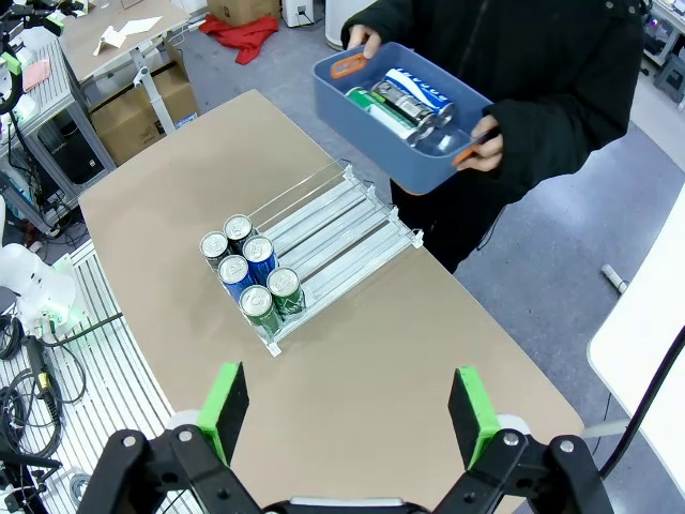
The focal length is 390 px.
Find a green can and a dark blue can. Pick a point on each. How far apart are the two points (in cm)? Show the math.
Green can: at (371, 104), depth ~ 59.7 cm
Dark blue can: at (258, 248), depth ~ 63.3 cm
Offset in the image plane ~ 30.3 cm
Depth offset = 63.3 - 59.7 = 3.6 cm
Distance = sqrt(offset in the image plane**2 + depth offset**2) = sqrt(30.3**2 + 3.6**2) = 30.5 cm
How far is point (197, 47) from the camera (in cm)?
257.1
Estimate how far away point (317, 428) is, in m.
0.636
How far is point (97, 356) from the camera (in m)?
0.821
